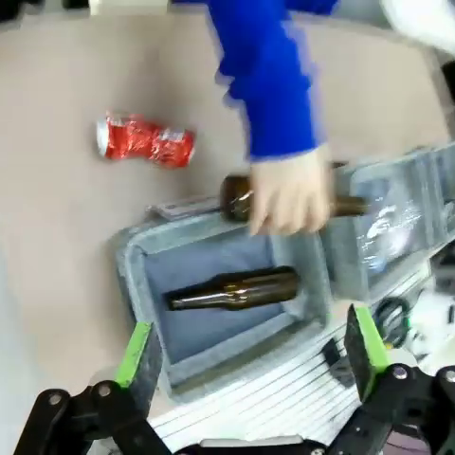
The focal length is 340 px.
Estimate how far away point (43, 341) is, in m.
0.397
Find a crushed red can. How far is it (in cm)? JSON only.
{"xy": [129, 136], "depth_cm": 40.6}
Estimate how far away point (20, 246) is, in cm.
39.2
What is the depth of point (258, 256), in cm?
51.7
